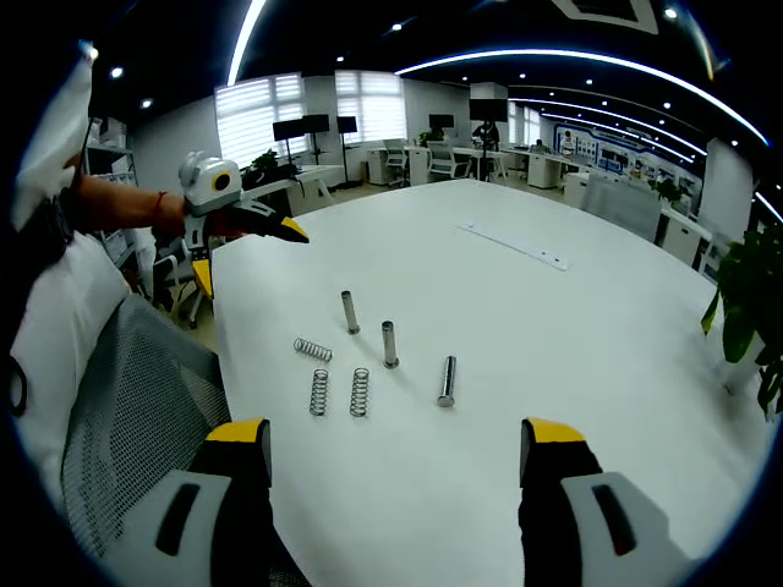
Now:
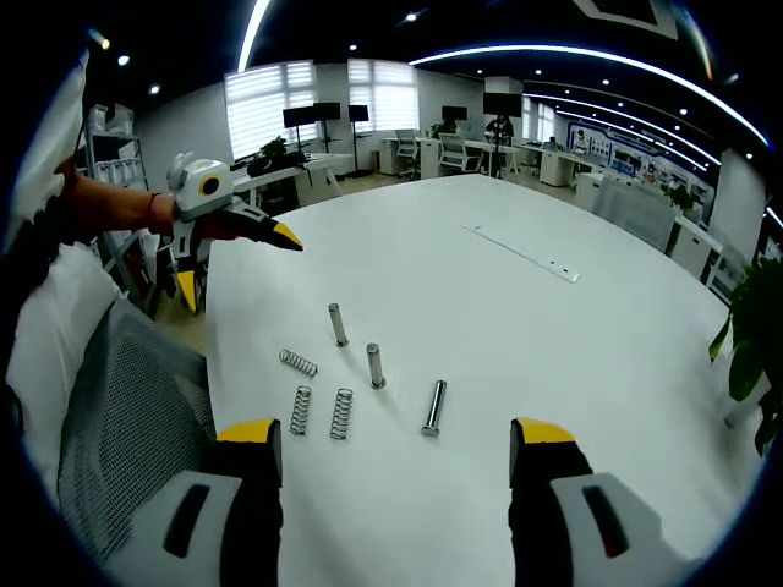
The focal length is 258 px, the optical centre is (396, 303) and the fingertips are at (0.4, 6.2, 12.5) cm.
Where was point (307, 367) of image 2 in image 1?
[322, 353]
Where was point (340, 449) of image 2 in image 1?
[360, 425]
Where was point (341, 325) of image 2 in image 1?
[353, 312]
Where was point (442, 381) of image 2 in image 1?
[452, 356]
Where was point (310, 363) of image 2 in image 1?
[324, 349]
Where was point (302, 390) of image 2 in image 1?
[319, 374]
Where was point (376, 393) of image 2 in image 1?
[390, 371]
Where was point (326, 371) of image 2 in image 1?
[340, 355]
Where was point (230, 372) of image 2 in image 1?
[243, 364]
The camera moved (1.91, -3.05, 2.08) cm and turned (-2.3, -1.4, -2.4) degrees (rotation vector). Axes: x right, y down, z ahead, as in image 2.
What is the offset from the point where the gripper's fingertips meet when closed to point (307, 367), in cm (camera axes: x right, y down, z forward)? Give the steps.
Match in image 1: (322, 353)
Lens distortion: too large to triangulate
Depth by eye: about 28.2 cm
Right of the camera: about -10.3 cm
Down from the camera: about 7.5 cm
Offset = (right, down, depth) - fingertips = (-10.3, 7.5, 28.2) - (0.4, 6.2, 12.5) = (-10.7, 1.3, 15.7) cm
If I closed now, would that point be between the fingertips? no
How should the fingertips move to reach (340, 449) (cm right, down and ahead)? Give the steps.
Match in image 1: (360, 425)
Lens distortion: too large to triangulate
Depth by eye: about 20.9 cm
Right of the camera: about -5.2 cm
Down from the camera: about 13.6 cm
Offset = (right, down, depth) - fingertips = (-5.2, 13.6, 20.9) - (0.4, 6.2, 12.5) = (-5.6, 7.4, 8.4) cm
If I closed now, would that point be between the fingertips? no
